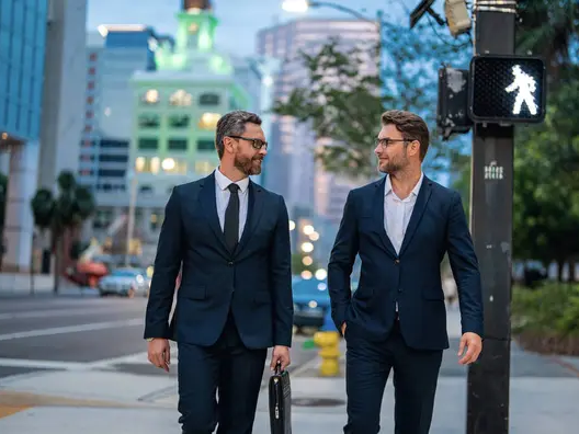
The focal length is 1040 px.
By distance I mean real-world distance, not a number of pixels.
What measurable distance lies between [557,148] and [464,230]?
2707cm

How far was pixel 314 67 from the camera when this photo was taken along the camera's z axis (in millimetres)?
34181

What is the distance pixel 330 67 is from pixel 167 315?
29.7 meters

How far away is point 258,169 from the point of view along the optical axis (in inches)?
212

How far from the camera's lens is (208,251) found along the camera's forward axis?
17.3 feet

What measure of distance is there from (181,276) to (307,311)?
2013cm

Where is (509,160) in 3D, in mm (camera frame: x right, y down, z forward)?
(1570, -403, 7378)

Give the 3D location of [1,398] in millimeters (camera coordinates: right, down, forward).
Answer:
(-2852, 1798, 10289)

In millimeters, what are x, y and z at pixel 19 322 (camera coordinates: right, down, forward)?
(-6213, 2433, 23864)

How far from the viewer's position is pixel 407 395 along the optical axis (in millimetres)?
5314

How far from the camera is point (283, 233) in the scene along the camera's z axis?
5.42 m

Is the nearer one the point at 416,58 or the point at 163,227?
the point at 163,227

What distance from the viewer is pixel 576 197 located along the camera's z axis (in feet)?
123

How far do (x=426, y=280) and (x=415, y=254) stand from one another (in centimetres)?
14

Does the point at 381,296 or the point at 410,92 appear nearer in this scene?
the point at 381,296

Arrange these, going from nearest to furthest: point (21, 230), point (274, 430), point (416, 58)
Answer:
point (274, 430), point (416, 58), point (21, 230)

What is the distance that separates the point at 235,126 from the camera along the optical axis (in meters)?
5.38

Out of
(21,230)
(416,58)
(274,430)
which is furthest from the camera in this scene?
(21,230)

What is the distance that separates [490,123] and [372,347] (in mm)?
2638

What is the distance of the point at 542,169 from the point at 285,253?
30.0 m

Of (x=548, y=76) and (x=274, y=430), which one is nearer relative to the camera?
(x=274, y=430)

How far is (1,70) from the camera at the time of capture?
57.5 metres

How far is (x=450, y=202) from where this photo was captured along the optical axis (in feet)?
17.8
